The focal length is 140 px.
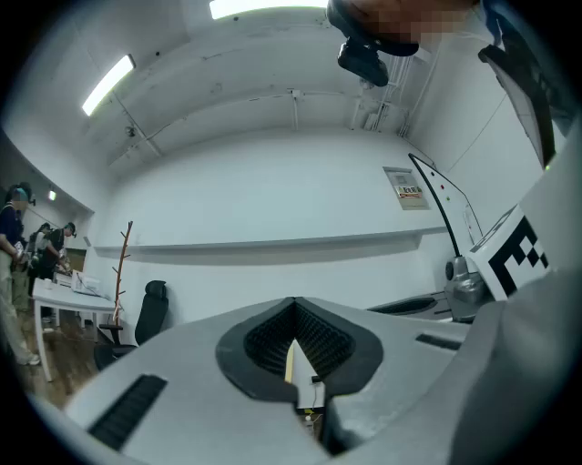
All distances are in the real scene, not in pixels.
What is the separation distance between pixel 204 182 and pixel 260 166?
2.087 feet

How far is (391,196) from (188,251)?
2029 millimetres

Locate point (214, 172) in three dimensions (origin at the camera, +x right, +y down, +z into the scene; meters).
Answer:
(-0.846, -0.665, 1.336)

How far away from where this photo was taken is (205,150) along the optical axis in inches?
60.29

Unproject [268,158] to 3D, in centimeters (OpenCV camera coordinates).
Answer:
(-24.3, -78.9, 135.3)

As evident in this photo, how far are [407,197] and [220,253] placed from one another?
6.163 ft

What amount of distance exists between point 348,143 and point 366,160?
0.344 metres

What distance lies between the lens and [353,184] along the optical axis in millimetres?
1177

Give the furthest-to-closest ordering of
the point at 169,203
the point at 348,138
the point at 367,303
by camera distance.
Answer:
the point at 348,138, the point at 169,203, the point at 367,303

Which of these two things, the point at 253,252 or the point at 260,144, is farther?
the point at 260,144

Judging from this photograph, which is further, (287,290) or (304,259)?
(304,259)

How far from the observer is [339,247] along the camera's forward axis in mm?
1133

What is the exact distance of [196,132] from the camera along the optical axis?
149.2 centimetres

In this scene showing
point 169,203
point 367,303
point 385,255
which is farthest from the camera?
point 169,203

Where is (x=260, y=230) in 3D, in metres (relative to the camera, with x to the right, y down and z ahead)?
(-0.239, -0.014, 1.044)

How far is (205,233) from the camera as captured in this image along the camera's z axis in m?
1.060

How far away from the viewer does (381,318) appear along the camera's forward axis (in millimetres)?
62

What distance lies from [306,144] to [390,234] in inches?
51.23

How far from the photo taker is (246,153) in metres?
1.418

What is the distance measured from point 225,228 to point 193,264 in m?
0.505

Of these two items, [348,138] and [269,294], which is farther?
[348,138]

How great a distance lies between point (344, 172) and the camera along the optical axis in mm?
1235

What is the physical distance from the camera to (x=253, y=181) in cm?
123.9
